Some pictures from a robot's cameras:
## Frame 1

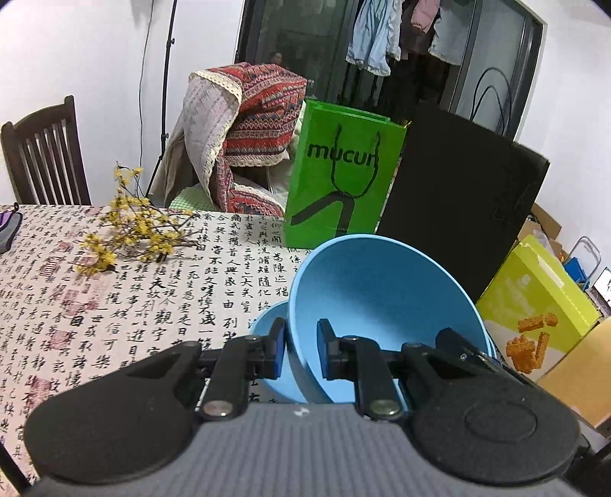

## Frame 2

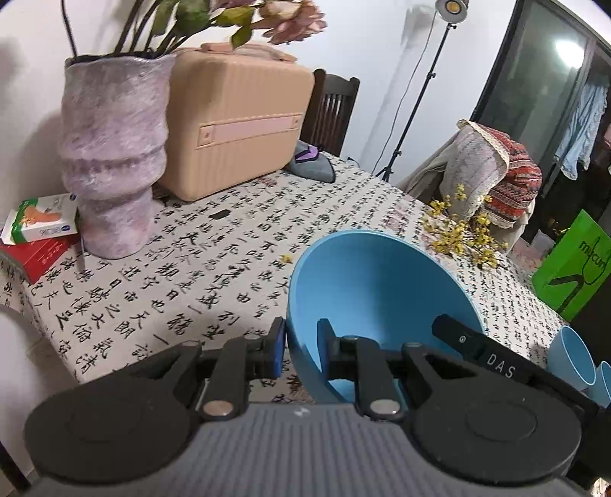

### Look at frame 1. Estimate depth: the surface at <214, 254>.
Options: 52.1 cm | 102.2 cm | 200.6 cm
52.1 cm

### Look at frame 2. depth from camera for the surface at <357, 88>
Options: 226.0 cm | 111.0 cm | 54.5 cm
111.0 cm

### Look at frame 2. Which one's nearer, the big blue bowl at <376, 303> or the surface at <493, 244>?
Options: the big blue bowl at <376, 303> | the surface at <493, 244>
the big blue bowl at <376, 303>

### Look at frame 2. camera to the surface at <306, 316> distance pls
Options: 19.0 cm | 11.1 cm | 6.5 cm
19.0 cm

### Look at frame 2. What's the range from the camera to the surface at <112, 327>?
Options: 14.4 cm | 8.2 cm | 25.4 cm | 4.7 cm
25.4 cm

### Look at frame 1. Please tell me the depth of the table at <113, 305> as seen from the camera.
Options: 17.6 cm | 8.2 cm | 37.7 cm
37.7 cm

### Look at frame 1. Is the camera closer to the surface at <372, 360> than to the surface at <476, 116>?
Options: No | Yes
Yes

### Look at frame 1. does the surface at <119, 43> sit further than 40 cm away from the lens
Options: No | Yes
Yes

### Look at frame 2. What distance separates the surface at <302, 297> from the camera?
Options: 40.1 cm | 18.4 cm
18.4 cm

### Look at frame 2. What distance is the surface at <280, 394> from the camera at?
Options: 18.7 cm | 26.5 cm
26.5 cm

